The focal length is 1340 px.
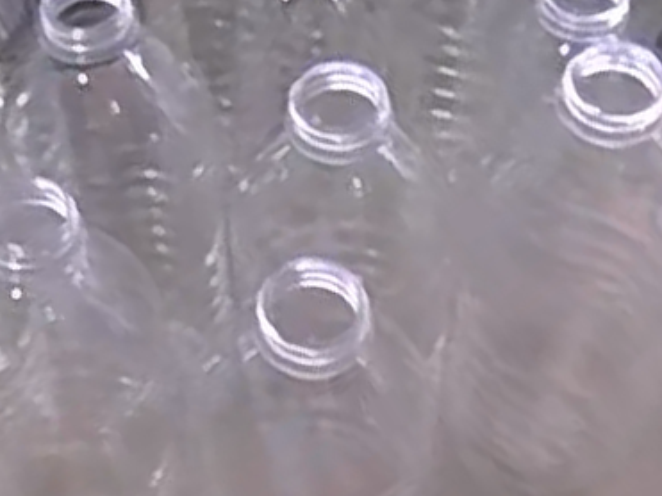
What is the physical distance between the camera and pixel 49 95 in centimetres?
49.8

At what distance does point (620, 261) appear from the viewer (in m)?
0.571

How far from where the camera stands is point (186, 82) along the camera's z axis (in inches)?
21.62

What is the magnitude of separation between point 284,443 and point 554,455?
126 mm

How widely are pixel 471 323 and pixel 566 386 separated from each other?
0.174 feet

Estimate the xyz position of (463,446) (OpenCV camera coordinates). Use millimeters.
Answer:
(58, 88, 608)

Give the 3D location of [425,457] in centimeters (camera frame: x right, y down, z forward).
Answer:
(4.1, 9.3, 60.9)

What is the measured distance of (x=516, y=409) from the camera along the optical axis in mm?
601

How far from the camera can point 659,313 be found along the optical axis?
1.905 feet

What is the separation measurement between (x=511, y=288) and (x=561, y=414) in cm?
6.9

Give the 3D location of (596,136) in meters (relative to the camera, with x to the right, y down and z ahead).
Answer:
(0.080, -0.034, 0.415)

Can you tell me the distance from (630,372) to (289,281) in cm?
25.7

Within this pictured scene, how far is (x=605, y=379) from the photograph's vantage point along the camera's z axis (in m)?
0.596

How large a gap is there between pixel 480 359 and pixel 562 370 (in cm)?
3.6

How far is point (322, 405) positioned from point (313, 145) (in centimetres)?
18.8

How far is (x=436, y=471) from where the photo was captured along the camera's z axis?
61.2 cm

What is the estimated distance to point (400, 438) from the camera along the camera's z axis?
0.601 meters

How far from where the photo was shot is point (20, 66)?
496 millimetres
